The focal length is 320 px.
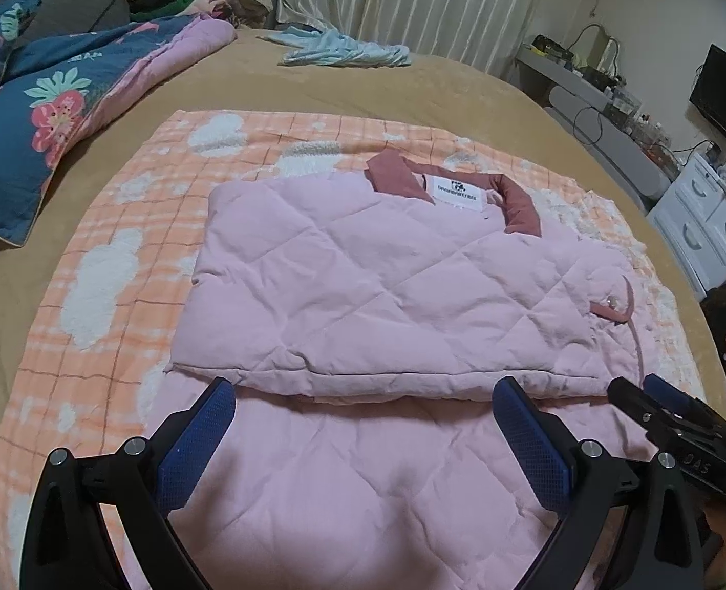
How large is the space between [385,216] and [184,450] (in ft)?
0.715

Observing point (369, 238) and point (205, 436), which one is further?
point (369, 238)

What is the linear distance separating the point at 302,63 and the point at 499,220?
72.7cm

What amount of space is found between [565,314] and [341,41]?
1036mm

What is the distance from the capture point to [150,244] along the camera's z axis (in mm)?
274

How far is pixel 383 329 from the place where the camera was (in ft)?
0.618

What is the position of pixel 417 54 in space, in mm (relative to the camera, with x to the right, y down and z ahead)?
(251, -1099, 1122)

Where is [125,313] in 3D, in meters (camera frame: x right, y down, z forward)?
(-0.213, 0.016, 0.224)

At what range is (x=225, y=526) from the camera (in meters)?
0.128

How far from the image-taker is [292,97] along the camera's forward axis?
0.539 m

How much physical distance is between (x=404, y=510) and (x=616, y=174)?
1870 mm

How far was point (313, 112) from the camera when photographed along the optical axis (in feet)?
1.647

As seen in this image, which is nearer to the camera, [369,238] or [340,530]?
[340,530]

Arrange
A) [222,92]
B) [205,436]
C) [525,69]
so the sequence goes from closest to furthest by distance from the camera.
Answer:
[205,436]
[222,92]
[525,69]

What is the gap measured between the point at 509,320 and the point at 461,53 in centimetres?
272.2

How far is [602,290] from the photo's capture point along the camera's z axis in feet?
0.857

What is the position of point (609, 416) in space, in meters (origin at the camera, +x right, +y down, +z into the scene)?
(0.244, 0.120, 0.225)

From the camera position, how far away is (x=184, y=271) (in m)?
0.264

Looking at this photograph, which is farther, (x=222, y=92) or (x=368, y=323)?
(x=222, y=92)

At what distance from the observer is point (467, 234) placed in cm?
25.1

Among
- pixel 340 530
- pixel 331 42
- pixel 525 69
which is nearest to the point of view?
pixel 340 530

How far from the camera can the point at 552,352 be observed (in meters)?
0.209

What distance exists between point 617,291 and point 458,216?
205 mm
